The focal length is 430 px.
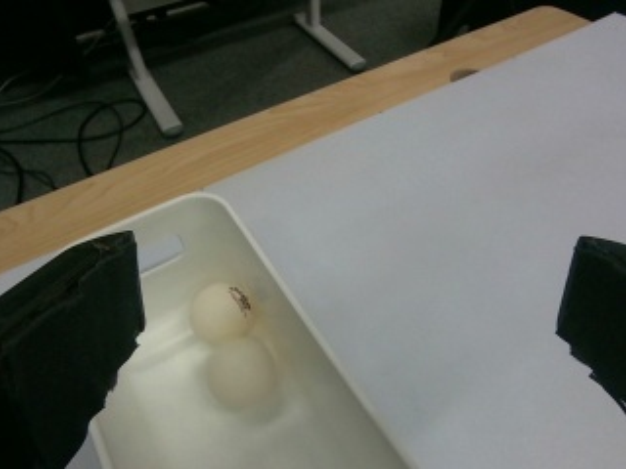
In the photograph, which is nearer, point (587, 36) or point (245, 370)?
point (245, 370)

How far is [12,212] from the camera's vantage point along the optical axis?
15.26 inches

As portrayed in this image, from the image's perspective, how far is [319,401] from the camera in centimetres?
23.3

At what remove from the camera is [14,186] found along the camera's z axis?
128.2 centimetres

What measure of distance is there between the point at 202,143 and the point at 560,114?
0.370 meters

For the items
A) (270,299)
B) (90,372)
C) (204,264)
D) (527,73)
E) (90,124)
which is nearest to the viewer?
(90,372)

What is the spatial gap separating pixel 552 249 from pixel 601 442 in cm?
13.9

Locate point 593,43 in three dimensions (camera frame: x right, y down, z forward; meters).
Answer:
(0.346, -0.235, 0.521)

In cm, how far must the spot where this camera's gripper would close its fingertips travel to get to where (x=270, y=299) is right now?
12.1

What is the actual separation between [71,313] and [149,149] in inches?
56.22

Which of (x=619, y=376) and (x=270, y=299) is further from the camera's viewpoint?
(x=270, y=299)

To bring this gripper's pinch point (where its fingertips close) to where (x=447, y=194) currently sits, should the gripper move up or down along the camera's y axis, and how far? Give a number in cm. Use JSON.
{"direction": "up", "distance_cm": 4.2}

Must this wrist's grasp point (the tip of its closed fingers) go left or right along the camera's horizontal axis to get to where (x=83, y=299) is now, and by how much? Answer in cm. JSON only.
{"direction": "left", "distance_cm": 4.7}

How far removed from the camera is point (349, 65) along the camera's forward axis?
160.2 cm

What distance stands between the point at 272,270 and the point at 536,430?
0.596 feet

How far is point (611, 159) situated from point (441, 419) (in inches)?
11.85

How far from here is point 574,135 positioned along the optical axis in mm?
410

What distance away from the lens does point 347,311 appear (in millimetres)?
294

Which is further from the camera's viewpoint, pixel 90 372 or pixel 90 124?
pixel 90 124

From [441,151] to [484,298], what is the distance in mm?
158

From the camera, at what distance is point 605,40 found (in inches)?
20.64

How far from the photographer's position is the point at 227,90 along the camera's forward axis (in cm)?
156.6

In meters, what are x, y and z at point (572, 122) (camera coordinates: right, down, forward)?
(0.259, -0.112, 0.423)

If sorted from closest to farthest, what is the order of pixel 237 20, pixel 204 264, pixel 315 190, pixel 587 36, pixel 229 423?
pixel 229 423 → pixel 204 264 → pixel 315 190 → pixel 587 36 → pixel 237 20

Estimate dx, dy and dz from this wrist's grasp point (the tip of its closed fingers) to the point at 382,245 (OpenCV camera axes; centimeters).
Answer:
(4.5, 0.1, 21.6)

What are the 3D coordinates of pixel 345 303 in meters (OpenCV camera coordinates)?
(0.023, 0.049, 0.298)

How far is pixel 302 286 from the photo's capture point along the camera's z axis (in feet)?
1.008
